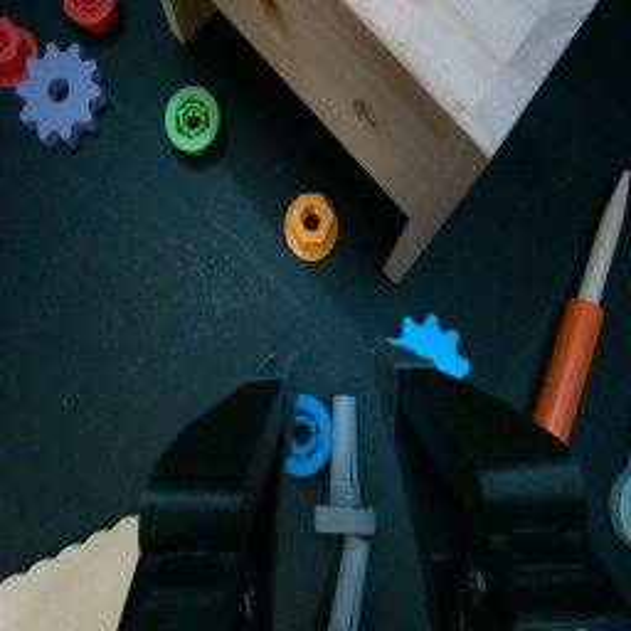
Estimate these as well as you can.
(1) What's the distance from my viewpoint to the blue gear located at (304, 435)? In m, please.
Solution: around 0.235m
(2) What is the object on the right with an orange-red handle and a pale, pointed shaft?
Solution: A toy screwdriver
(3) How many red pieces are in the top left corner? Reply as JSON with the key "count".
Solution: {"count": 2}
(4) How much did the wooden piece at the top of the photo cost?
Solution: The photo can't tell us what the wooden piece cost.
